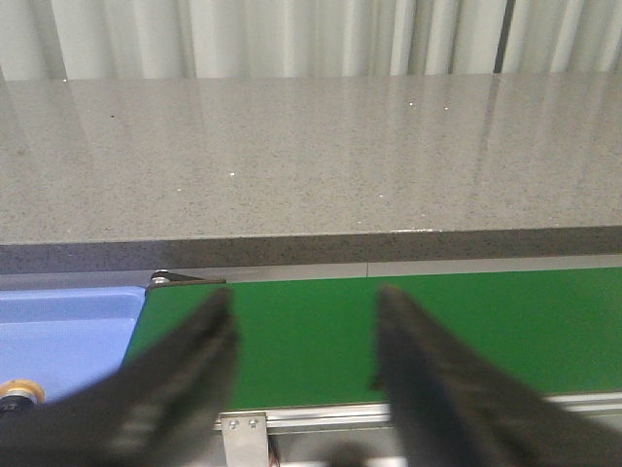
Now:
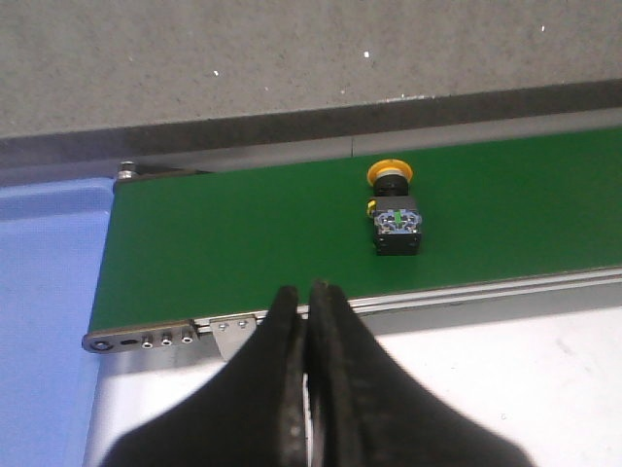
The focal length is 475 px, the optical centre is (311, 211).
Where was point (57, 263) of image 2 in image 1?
[78, 363]
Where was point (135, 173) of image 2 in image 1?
[167, 280]
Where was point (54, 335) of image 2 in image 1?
hidden
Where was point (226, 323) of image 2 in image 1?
[237, 420]
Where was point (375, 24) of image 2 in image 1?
[389, 175]
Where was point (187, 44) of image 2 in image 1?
[227, 181]
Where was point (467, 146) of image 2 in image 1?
[474, 275]
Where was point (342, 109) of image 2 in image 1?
[359, 236]
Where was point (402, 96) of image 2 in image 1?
[413, 229]
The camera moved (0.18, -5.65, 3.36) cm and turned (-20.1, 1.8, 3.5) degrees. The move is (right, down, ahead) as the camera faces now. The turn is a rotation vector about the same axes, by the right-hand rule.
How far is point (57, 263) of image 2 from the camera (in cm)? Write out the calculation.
Match in image 1: (78, 363)
Lens distortion: small
Corrected for the turn = (78, 363) rotated by (20.1, -1.8, -3.5) degrees = (76, 206)
Disparity in y = 206 - 263 = -57 px
Pixels from centre = 206 - 211 = -5 px
Depth = (focal length * move down - pixels from centre * move ahead) / disparity = (475 * (-5.65) - (-5) * 3.36) / (-57) = (-2683.75 - (-16.8)) / (-57) = -2666.95 / (-57) = 46.8 cm
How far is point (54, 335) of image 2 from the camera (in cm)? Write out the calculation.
Match in image 1: hidden, so can't triangulate
Depth: about 41.4 cm
